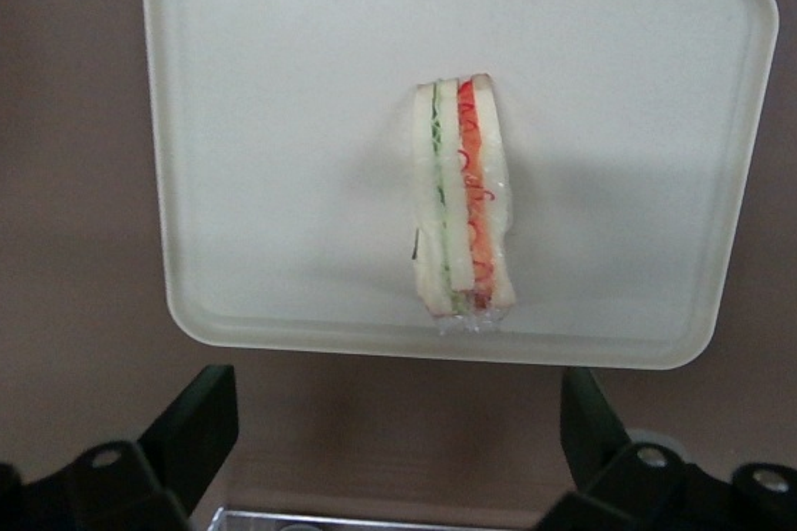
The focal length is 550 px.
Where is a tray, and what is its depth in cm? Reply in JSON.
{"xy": [270, 132], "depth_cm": 35.3}
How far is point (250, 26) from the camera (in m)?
0.34
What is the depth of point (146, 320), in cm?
39.0
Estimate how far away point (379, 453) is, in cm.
42.0
